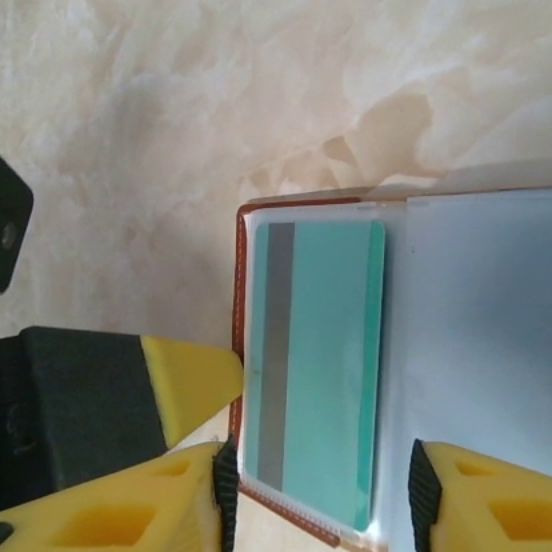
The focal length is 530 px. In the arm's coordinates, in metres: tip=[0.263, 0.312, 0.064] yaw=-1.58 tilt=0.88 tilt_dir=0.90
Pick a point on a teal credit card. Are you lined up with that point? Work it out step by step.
Teal credit card: pixel (315, 358)
Going straight down, the gripper lands at: (457, 421)
Offset right in the image ≈ -0.045 m
Offset up in the image ≈ 0.012 m
Image right, in the arm's axes = (cos(yaw), sin(yaw)) = (cos(-1.58), sin(-1.58)) = (-0.009, -1.000)
Image up, in the arm's axes = (-sin(yaw), cos(yaw)) = (1.000, -0.009)
Move = offset right × image right + offset up × image up = -0.045 × (-0.009, -1.000) + 0.012 × (1.000, -0.009) = (0.012, 0.045) m
Goal = tip + move = (0.263, 0.312) + (0.012, 0.045) = (0.275, 0.357) m
Distance to move = √(0.012² + 0.045²) = 0.047 m
Lined up (within 0.02 m)? 0.047 ≥ 0.02, so no
